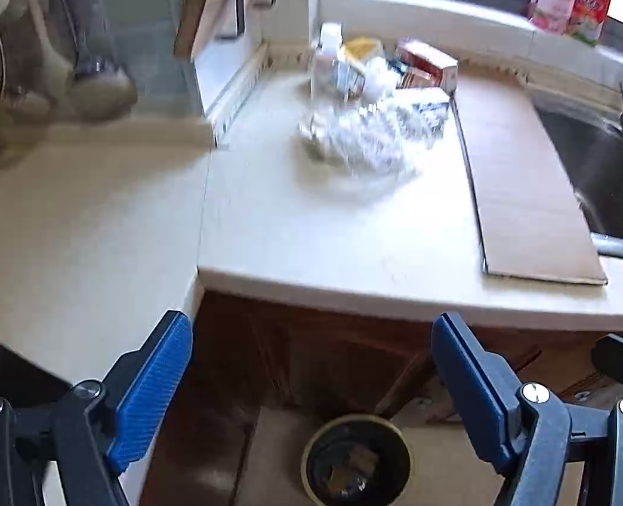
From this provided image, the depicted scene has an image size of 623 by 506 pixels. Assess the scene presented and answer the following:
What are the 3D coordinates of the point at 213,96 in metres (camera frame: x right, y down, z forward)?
(-0.134, -0.212, 0.462)

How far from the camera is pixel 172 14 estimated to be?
0.338m

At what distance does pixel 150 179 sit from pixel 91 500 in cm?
45.7

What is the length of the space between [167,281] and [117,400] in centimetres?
29.9

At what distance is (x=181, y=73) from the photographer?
0.404 metres

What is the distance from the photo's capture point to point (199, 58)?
0.396 metres

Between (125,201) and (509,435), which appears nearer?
(509,435)

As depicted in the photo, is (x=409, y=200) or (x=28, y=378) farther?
(x=409, y=200)

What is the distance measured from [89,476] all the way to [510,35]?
861 mm

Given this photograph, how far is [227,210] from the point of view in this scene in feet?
1.355

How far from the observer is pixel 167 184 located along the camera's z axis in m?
0.441

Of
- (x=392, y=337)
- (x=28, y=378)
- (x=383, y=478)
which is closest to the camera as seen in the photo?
(x=28, y=378)

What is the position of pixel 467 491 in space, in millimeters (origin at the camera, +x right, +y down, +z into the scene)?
(458, 718, 858)

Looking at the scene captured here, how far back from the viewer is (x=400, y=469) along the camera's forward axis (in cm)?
84.3

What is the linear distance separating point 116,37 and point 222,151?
21.8cm

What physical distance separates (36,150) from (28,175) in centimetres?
7.1

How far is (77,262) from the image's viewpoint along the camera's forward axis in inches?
14.55

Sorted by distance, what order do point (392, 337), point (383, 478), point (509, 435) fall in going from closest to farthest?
point (509, 435), point (392, 337), point (383, 478)

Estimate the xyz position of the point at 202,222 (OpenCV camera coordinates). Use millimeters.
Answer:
(-123, -33, 404)

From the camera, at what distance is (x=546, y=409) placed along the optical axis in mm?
71

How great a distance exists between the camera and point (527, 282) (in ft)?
1.127

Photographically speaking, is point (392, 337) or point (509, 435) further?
point (392, 337)

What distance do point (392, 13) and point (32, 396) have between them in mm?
838
